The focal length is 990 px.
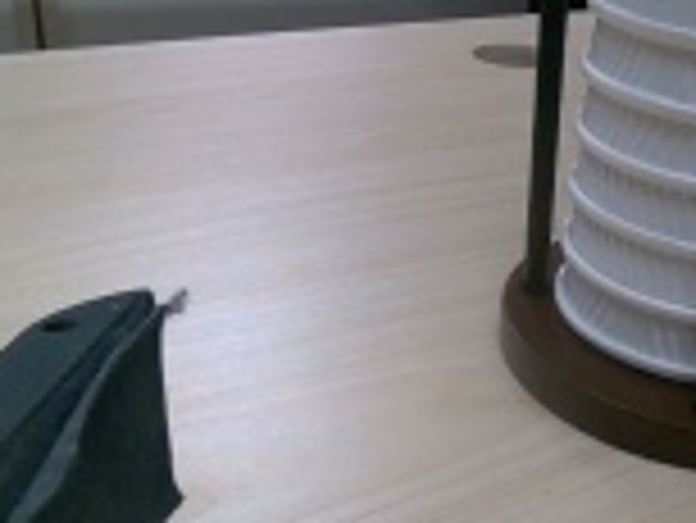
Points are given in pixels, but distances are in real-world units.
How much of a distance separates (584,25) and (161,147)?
32.0 centimetres

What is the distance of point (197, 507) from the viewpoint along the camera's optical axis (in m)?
0.200

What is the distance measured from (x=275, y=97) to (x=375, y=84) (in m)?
0.053

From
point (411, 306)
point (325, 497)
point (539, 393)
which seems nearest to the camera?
point (325, 497)

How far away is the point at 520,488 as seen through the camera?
20.4cm

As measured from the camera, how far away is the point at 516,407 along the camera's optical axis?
0.232 meters

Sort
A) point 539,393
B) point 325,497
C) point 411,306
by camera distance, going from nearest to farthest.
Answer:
point 325,497 < point 539,393 < point 411,306

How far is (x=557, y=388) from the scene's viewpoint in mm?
226

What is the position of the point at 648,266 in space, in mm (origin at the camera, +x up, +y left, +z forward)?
(-1, -67, 215)

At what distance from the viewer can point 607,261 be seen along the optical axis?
0.735 ft

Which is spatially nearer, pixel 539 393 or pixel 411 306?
pixel 539 393

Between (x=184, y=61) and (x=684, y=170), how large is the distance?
1.121ft

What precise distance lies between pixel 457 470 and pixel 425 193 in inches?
6.13

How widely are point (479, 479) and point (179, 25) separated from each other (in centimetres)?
156.5

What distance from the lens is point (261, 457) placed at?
21.4 centimetres

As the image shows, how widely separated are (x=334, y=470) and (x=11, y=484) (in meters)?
0.141

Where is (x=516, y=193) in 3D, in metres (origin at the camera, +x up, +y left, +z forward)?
(0.024, -0.061, 0.351)

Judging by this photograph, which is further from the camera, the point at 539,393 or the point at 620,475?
the point at 539,393

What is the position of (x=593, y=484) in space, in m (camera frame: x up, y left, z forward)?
(-0.048, -0.053, 0.205)

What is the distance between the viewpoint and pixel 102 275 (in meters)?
0.291

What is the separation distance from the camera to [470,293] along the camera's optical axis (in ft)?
0.926

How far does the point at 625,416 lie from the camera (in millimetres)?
213

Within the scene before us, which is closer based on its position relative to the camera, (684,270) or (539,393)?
(684,270)
